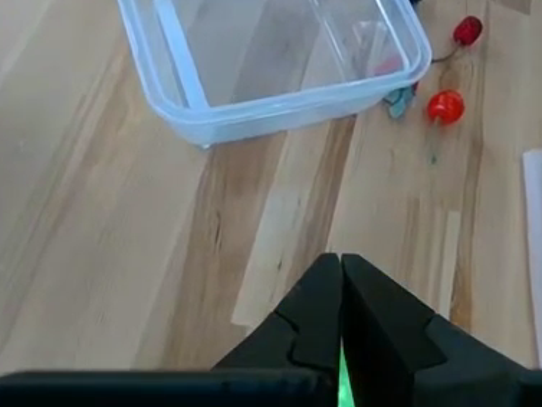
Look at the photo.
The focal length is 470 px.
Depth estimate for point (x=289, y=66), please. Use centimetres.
32.9 cm
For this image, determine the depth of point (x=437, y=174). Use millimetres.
319 mm
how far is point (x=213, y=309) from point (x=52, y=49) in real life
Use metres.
0.195 m
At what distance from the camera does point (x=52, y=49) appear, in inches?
12.0 in
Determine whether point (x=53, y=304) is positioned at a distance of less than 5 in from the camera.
no
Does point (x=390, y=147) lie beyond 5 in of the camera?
yes
